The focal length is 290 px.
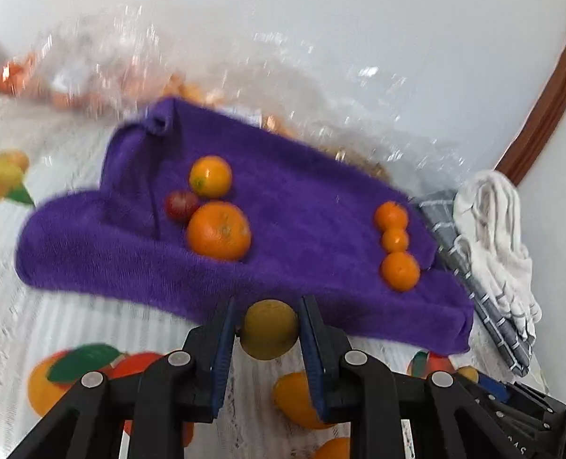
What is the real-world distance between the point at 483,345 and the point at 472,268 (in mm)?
110

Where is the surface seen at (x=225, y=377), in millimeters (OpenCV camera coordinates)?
(-17, 45, 78)

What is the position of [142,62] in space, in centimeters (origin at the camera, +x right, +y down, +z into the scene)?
(-14.5, -17.7, 24.1)

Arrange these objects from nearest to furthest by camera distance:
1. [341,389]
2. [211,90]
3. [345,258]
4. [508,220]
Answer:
[341,389]
[345,258]
[211,90]
[508,220]

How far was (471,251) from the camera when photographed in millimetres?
347

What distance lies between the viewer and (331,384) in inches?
2.78

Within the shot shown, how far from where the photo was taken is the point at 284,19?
322 mm

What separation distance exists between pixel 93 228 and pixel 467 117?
63.5 centimetres

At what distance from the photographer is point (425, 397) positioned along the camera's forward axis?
0.204ft

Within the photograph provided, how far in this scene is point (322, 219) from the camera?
28.9 centimetres

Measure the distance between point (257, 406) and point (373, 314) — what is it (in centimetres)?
10.1

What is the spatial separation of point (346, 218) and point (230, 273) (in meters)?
0.20

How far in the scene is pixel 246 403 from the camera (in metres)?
0.13

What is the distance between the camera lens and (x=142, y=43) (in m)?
0.24

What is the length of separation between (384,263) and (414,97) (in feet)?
1.12

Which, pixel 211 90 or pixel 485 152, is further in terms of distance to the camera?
pixel 485 152

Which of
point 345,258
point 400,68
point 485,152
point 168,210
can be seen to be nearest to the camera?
point 168,210

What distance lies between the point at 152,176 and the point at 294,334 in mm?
163

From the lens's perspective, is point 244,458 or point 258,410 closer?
point 244,458

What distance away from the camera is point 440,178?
405 millimetres

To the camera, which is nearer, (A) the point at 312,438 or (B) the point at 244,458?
(B) the point at 244,458

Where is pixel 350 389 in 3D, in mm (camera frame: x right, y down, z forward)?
(19, 44, 70)

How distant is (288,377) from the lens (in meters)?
0.14
